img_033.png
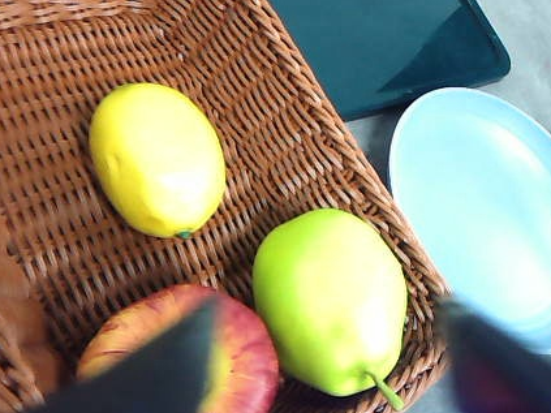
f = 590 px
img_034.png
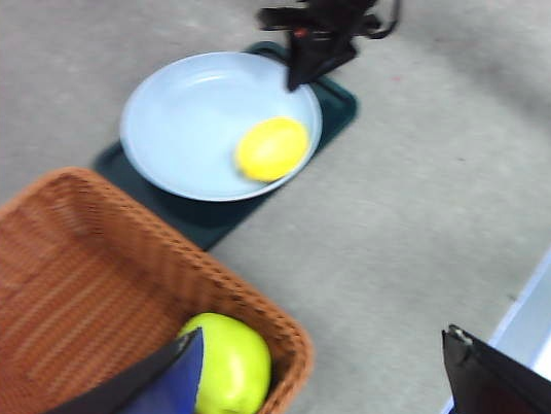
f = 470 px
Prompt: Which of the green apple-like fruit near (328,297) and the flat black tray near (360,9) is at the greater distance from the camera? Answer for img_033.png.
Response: the flat black tray

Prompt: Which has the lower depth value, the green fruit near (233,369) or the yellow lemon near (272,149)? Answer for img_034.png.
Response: the green fruit

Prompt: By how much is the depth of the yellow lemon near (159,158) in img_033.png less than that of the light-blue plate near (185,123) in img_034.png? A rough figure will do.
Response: 10 in

